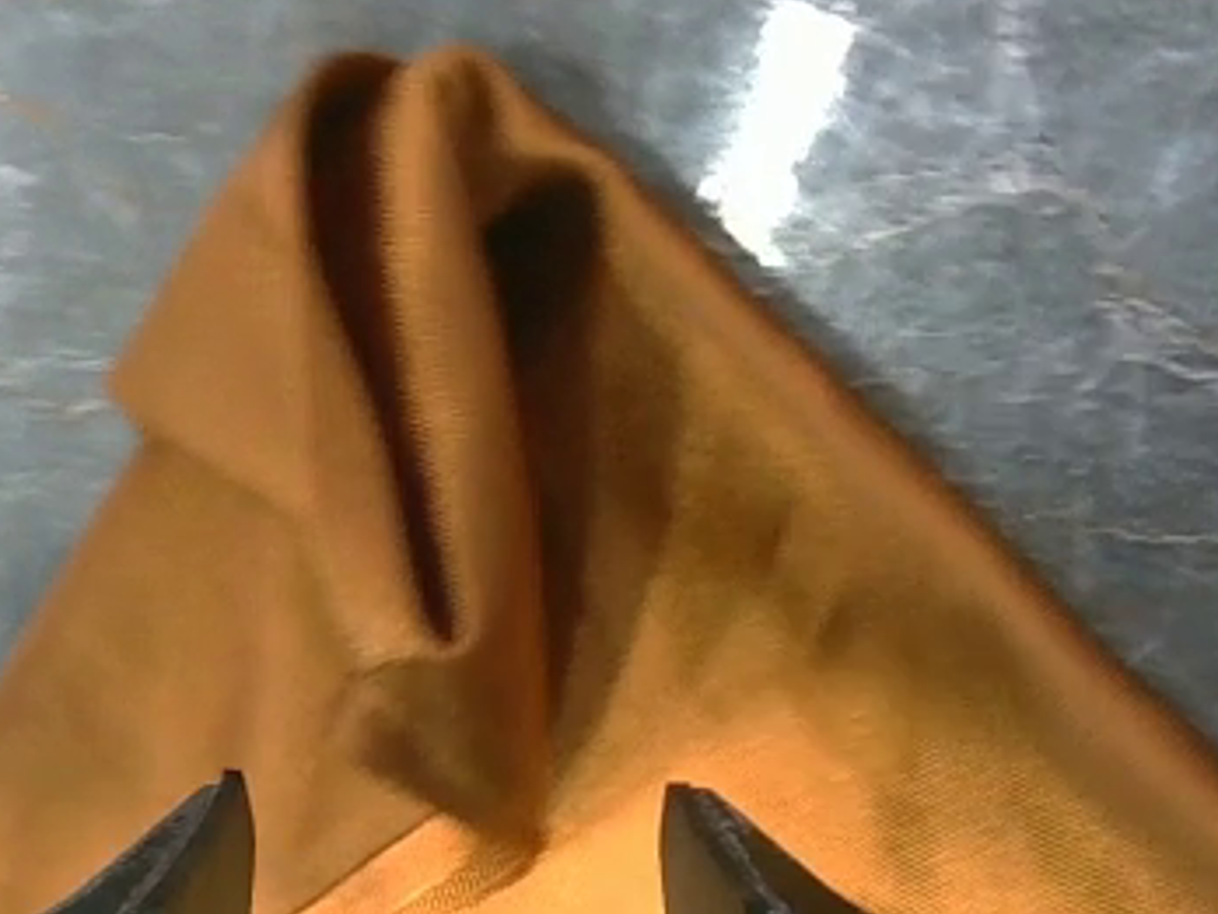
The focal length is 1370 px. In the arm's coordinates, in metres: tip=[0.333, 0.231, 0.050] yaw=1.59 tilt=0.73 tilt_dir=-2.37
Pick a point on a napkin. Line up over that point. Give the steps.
Napkin: pixel (936, 842)
Going straight down, the gripper lands at: (546, 750)
Offset right in the picture ≈ 0.044 m
Offset up in the picture ≈ -0.006 m
Picture right, in the arm's axes = (cos(yaw), sin(yaw)) = (cos(1.59), sin(1.59)) = (-0.019, 1.000)
Picture up, in the arm's axes = (-sin(yaw), cos(yaw)) = (-1.000, -0.019)
Move = offset right · picture right + offset up · picture up = 0.044 · (-0.019, 1.000) + (-0.006) · (-1.000, -0.019) = (0.005, 0.044) m
New position = tip + move = (0.333, 0.231) + (0.005, 0.044) = (0.338, 0.275) m
Distance to move = √(0.005² + 0.044²) = 0.044 m
Lined up before moving (within 0.02 m)? 0.044 ≥ 0.02, so no
